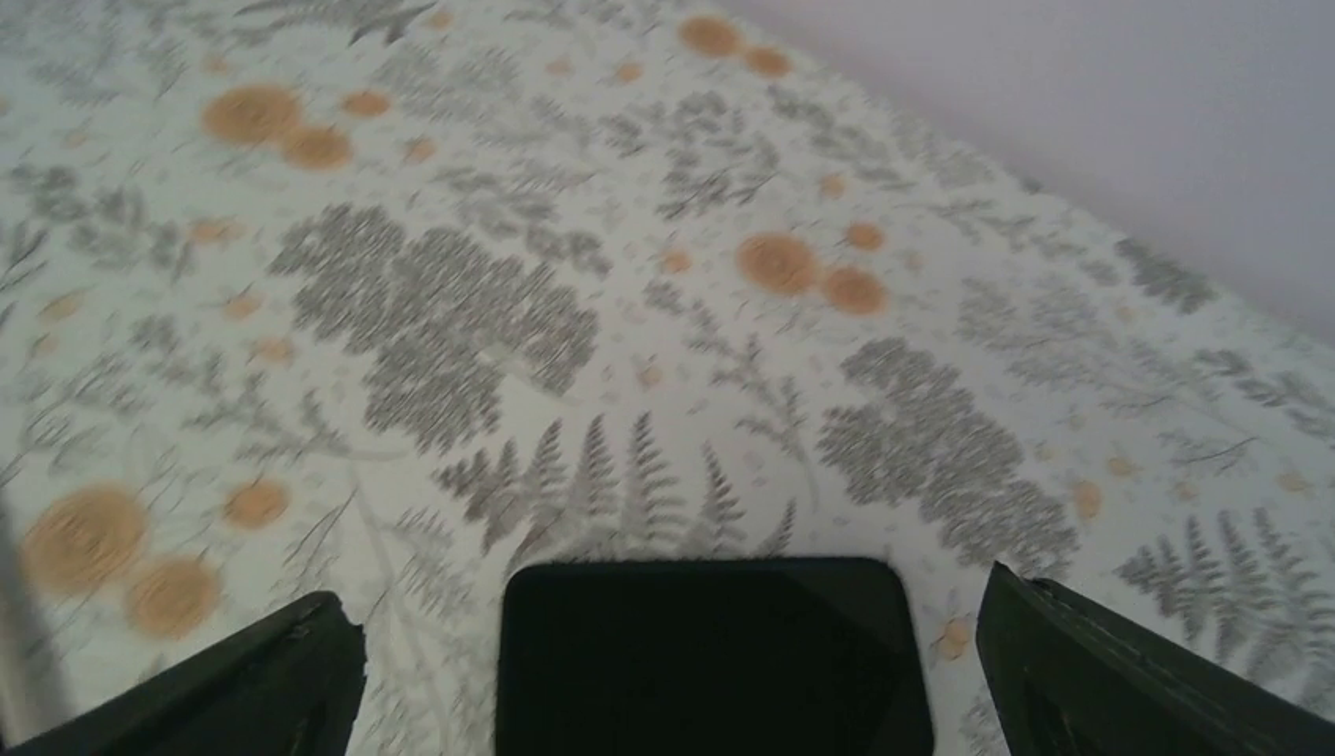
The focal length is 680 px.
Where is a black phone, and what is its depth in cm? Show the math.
Position in the image: (674, 657)
Endpoints: (501, 656), (918, 656)
Apparent size = 918 - 501 = 417 px
Actual size ≈ 14.9 cm
Distance from the camera = focal length · actual size / apparent size = 680 · 14.9 / 417 = 24.3 cm
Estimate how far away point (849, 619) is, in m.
0.250
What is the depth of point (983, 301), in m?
0.348
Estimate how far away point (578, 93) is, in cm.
38.3
